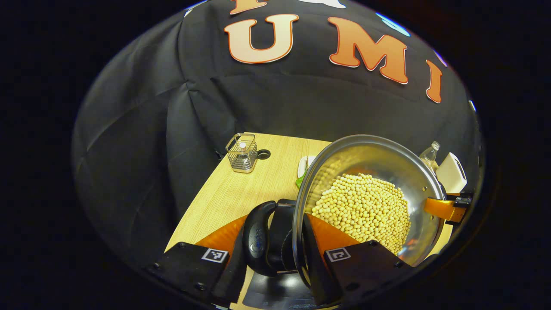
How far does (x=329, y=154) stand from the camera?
0.156 metres

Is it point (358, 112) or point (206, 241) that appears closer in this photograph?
point (206, 241)

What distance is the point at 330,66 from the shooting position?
0.336 metres

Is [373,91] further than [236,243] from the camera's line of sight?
Yes

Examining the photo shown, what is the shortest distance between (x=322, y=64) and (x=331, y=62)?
34 millimetres

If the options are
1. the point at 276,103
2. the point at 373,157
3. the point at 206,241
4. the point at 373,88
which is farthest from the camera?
the point at 276,103

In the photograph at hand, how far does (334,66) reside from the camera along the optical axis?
332 mm

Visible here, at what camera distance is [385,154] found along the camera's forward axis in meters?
0.175

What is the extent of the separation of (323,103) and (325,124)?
0.103 metres

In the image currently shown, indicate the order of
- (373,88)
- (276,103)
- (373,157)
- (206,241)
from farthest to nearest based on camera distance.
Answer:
(276,103) > (373,88) > (373,157) > (206,241)

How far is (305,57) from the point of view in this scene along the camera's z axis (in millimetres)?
332

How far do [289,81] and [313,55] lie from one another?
0.146m

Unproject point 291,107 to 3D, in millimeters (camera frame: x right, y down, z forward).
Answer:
(67, -225, 517)

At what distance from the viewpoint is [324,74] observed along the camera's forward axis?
1.202 feet

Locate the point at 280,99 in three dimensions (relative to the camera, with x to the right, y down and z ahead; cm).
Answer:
(2.5, -25.8, 49.9)

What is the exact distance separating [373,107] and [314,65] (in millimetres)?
283

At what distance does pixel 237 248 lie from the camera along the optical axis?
0.076 m

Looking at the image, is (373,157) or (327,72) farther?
(327,72)

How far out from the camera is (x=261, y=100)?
520 millimetres

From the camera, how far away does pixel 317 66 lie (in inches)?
13.78

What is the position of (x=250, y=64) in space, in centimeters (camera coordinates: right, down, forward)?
(-8.7, -38.8, 39.2)

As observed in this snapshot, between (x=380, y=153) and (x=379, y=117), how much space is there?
1.260 feet

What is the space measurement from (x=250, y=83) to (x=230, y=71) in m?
0.105
